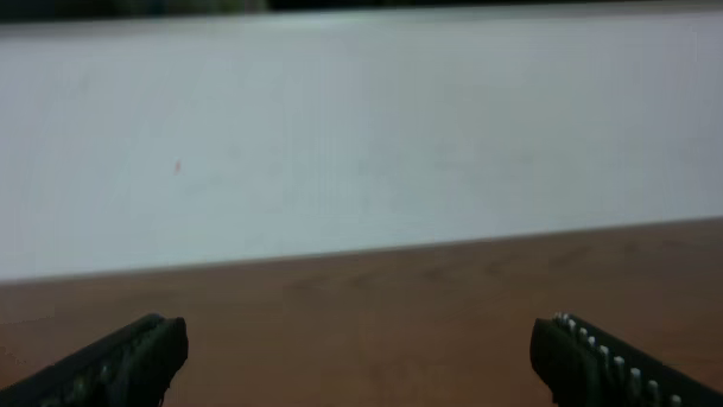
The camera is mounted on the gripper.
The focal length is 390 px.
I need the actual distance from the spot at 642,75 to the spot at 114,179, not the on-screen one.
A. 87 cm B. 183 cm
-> A
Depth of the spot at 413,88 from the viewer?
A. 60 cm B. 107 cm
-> A
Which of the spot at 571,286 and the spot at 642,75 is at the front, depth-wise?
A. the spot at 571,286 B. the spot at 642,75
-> A
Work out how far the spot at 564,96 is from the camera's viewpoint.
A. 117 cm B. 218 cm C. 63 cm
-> C
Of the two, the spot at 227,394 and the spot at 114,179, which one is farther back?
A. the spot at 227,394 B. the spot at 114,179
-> B
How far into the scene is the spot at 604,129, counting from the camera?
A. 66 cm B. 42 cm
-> A
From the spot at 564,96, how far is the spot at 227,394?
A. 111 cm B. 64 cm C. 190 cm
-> B
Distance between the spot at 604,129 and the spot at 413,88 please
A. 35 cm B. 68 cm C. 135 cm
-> A
